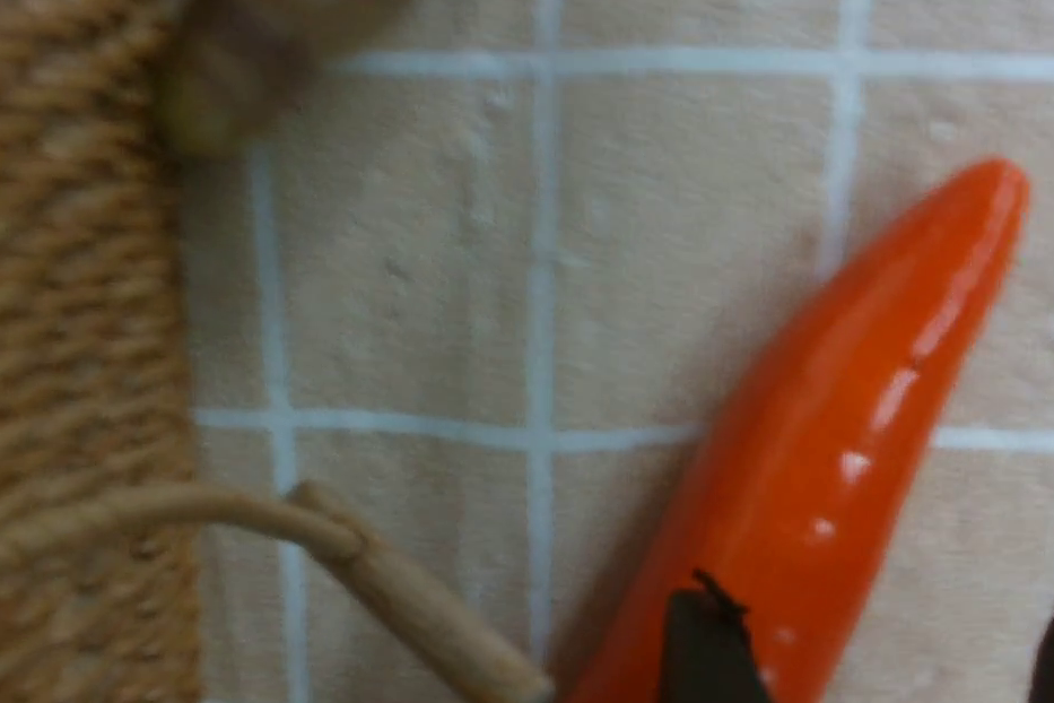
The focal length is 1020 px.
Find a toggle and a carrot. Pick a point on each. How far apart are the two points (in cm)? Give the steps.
Toggle: pixel (427, 627), depth ≈ 10.4 cm
Carrot: pixel (812, 447), depth ≈ 11.7 cm
Offset across the image ≈ 4.7 cm
Depth offset = 11.7 − 10.4 = 1.3 cm
Total distance = √(offset across the image² + depth offset²) = √(4.7² + 1.3²) = 4.9 cm
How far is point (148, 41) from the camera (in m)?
0.123
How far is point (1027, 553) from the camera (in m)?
0.140
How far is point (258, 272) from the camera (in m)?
0.144
